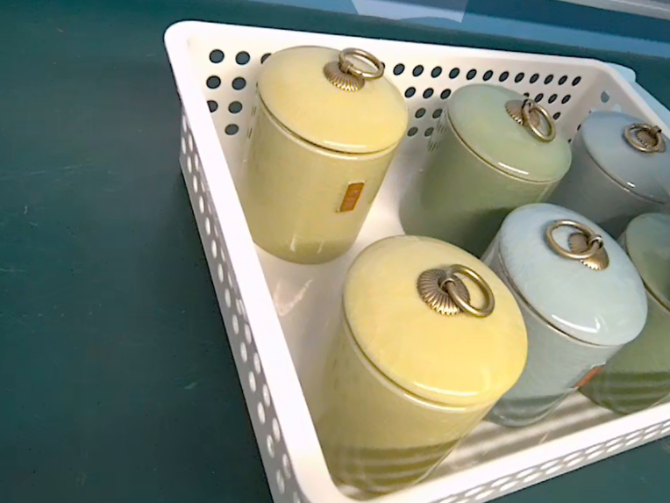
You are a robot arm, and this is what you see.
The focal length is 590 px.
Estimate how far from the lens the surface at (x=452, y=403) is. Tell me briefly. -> The camera is 21.0cm from the surface at (x=452, y=403).
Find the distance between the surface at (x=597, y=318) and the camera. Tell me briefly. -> It's roughly 24.7cm from the lens.
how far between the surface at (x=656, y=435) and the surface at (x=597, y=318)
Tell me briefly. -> My estimate is 11.9cm.
